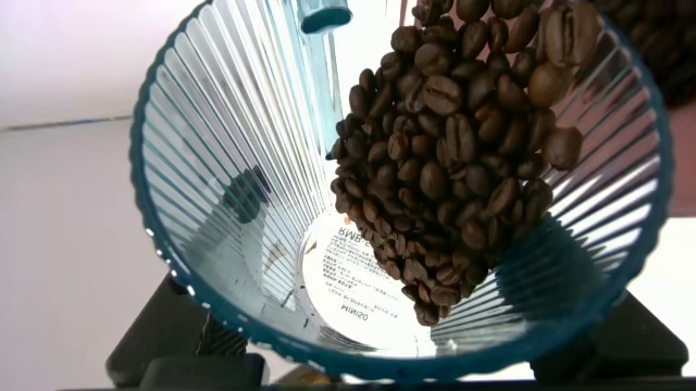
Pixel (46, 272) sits 393 mm from the camera.
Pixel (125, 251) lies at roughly 424 mm from the camera.
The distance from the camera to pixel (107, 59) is 401 mm.
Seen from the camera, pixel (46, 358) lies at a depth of 363 mm.
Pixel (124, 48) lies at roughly 399 mm from the camera.
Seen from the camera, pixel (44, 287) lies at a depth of 387 mm.
